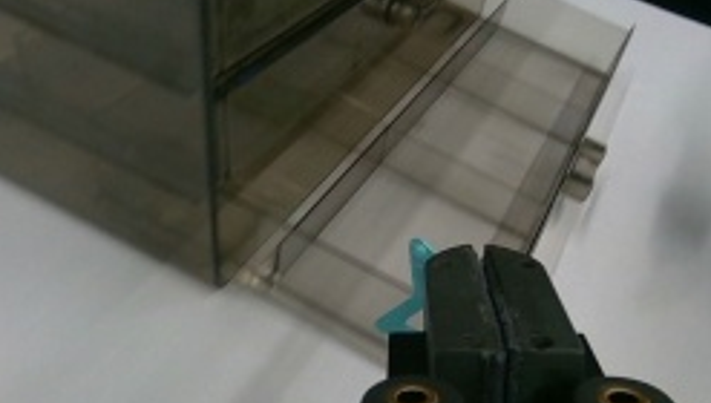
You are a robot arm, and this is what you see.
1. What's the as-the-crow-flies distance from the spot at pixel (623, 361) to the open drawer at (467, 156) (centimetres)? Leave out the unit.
10.4
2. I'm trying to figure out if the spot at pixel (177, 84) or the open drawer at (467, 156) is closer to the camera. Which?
spot at pixel (177, 84)
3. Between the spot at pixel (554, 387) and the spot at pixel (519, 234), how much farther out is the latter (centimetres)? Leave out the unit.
16.0
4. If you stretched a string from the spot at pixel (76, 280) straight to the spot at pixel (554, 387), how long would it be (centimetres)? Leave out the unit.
15.9
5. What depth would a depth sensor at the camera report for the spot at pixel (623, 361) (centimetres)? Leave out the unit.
19.5
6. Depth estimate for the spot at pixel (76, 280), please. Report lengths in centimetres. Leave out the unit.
19.1
